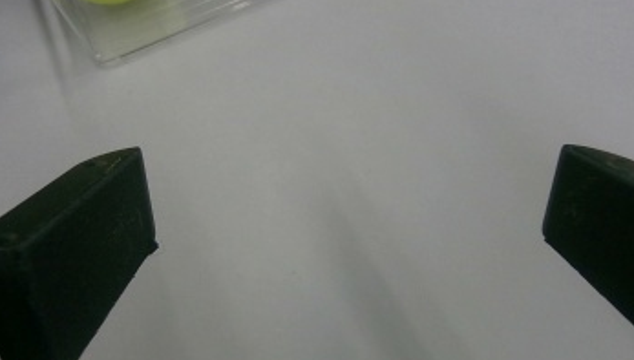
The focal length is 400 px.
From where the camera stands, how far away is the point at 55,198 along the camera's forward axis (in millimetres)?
66

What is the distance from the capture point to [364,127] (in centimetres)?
22.4

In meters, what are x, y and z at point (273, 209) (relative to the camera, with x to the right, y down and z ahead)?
(-0.022, 0.015, 0.203)

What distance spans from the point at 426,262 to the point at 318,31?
0.162m

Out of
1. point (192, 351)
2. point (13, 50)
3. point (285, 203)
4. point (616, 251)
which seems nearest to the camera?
point (616, 251)

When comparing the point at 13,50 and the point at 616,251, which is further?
the point at 13,50

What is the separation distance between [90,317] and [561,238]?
3.63 inches

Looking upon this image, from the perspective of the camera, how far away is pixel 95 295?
6.8 cm

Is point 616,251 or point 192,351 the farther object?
point 192,351

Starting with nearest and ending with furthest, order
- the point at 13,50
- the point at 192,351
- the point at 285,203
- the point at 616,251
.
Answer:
the point at 616,251
the point at 192,351
the point at 285,203
the point at 13,50

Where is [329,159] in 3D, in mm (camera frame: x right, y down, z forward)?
(7, -11, 215)

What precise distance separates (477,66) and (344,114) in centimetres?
9.0

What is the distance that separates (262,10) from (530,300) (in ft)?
0.776

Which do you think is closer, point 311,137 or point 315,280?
point 315,280

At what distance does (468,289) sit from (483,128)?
92mm

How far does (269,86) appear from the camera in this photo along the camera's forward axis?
239mm

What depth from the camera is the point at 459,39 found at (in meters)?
0.253

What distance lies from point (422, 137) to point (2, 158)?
0.234 m

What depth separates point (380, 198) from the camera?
204mm

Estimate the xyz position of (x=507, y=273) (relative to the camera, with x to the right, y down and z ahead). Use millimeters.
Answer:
(88, 43, 184)

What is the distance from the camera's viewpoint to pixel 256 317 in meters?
0.179

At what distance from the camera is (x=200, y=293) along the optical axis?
18.4cm

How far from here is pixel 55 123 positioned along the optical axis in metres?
0.231
